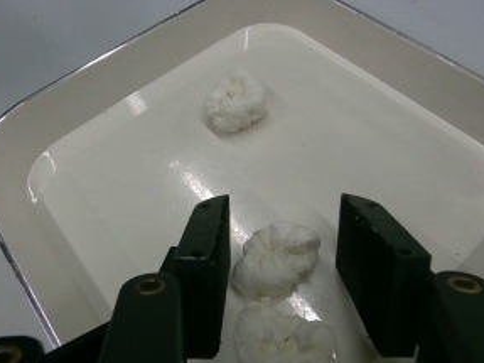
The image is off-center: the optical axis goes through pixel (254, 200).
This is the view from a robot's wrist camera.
Input: What is the camera-relative position of the white puff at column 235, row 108, in cm, with the axes x right, y down, z forward?
Output: (-0.7, -3.2, 12.9)
